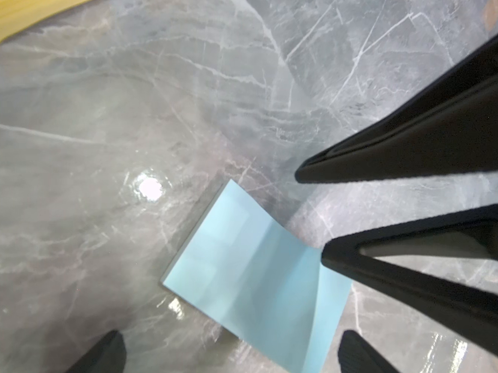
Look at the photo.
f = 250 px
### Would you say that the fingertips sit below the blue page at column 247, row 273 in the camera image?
yes

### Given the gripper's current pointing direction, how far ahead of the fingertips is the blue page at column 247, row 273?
approximately 2.7 centimetres

